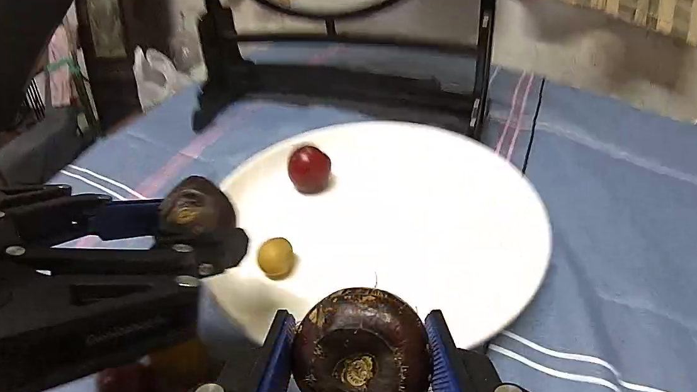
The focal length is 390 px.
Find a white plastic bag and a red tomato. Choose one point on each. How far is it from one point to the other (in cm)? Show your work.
White plastic bag: at (157, 79), depth: about 108.1 cm
Red tomato: at (307, 164), depth: about 32.6 cm
Offset across the image: about 74.8 cm
Depth offset = 108.1 - 32.6 = 75.5 cm
Straight-line distance = sqrt(offset across the image^2 + depth offset^2) = sqrt(74.8^2 + 75.5^2) = 106.3 cm
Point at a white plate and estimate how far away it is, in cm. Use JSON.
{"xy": [422, 215], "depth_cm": 31.6}
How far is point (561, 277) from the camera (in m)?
0.257
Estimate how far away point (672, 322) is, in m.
0.217
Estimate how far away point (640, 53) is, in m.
0.751
